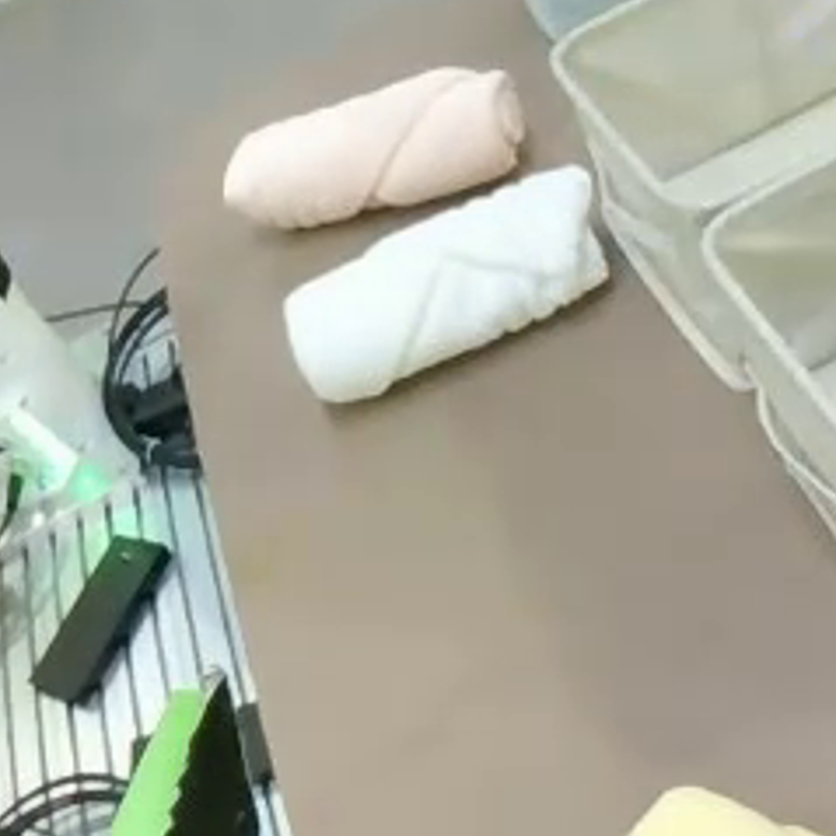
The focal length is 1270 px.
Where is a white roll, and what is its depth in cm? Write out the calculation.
Position in the image: (477, 271)
Opposite edges: (296, 355), (589, 221)
Apparent size = √((589 - 296)² + (355 - 221)²) = 322 px
Actual size ≈ 20.3 cm
Distance = focal length · actual size / apparent size = 1270 · 20.3 / 322 = 80.1 cm
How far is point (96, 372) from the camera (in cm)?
112.7
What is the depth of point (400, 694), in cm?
67.4
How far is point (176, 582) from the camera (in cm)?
98.8
